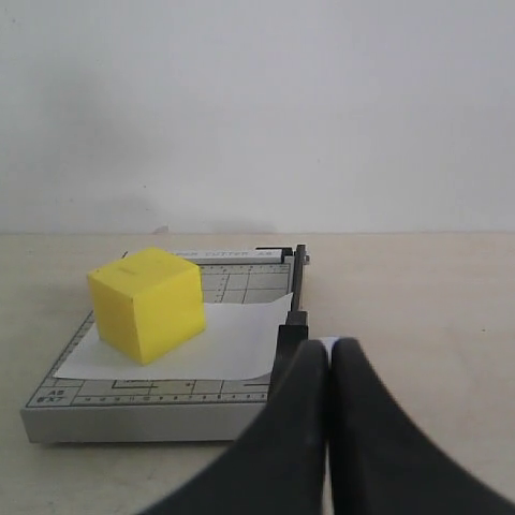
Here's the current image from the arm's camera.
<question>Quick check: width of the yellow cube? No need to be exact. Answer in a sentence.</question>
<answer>It's about 3in across.</answer>
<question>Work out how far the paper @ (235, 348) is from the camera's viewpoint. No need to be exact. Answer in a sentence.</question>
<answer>It's roughly 17in from the lens.</answer>
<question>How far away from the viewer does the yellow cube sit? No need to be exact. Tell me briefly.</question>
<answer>Roughly 15in.</answer>
